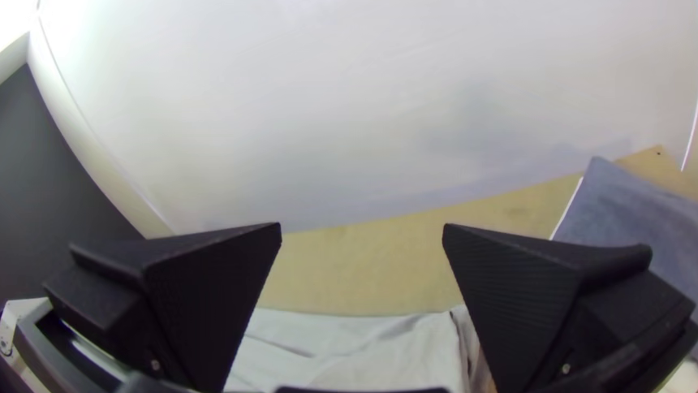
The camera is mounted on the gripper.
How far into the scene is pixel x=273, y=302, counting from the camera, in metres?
0.449 metres from the camera.
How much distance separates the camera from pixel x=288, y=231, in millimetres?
779 millimetres from the camera.
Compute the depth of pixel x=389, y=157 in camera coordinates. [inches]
It's about 20.3 inches away.
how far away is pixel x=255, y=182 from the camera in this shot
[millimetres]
Pixel x=255, y=182 sits about 665 millimetres away.
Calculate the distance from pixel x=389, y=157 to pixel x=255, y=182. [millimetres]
Straight line: 345 millimetres.
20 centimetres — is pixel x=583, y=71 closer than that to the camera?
No
